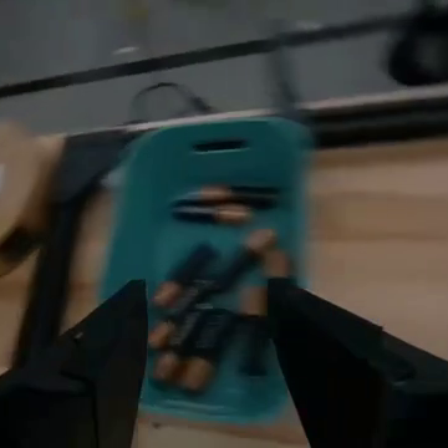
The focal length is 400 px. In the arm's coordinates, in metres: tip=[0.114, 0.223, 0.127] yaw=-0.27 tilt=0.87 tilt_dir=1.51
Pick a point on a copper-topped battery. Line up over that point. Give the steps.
Copper-topped battery: pixel (255, 197)
Going straight down, the gripper lands at: (244, 370)
Offset right in the image ≈ 0.016 m
Offset up in the image ≈ 0.102 m
Image right, in the arm's axes = (cos(yaw), sin(yaw)) = (cos(-0.27), sin(-0.27)) = (0.964, -0.267)
Image up, in the arm's axes = (-sin(yaw), cos(yaw)) = (0.267, 0.964)
Move = offset right × image right + offset up × image up = 0.016 × (0.964, -0.267) + 0.102 × (0.267, 0.964) = (0.043, 0.094) m
Target = tip + move = (0.114, 0.223) + (0.043, 0.094) = (0.157, 0.317) m
Length of the move = √(0.043² + 0.094²) = 0.103 m
Lined up before the move (within 0.02 m)? 0.103 ≥ 0.02, so no
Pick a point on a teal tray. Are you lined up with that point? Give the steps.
Teal tray: pixel (169, 168)
Going straight down, the gripper lands at: (244, 370)
Offset right in the image ≈ -0.035 m
Offset up in the image ≈ 0.120 m
Image right, in the arm's axes = (cos(yaw), sin(yaw)) = (cos(-0.27), sin(-0.27)) = (0.964, -0.267)
Image up, in the arm's axes = (-sin(yaw), cos(yaw)) = (0.267, 0.964)
Move = offset right × image right + offset up × image up = -0.035 × (0.964, -0.267) + 0.120 × (0.267, 0.964) = (-0.002, 0.125) m
Target = tip + move = (0.114, 0.223) + (-0.002, 0.125) = (0.112, 0.348) m
Length of the move = √((-0.002)² + 0.125²) = 0.125 m
Lined up (within 0.02 m)? 0.125 ≥ 0.02, so no
